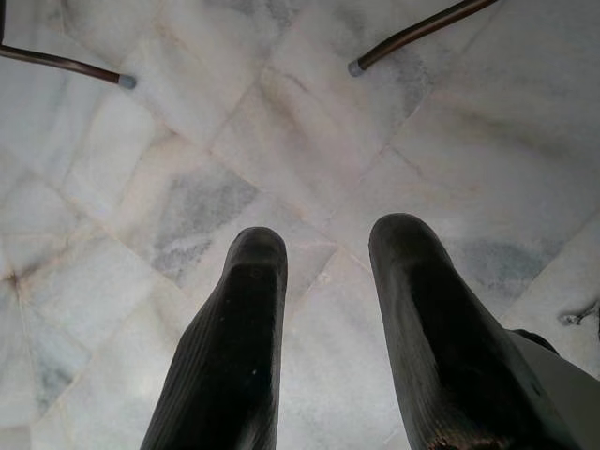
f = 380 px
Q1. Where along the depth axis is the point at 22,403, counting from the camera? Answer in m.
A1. Depth: 0.806 meters.

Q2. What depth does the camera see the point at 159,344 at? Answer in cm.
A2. Approximately 73.0 centimeters.

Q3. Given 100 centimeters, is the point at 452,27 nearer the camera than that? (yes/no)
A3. yes

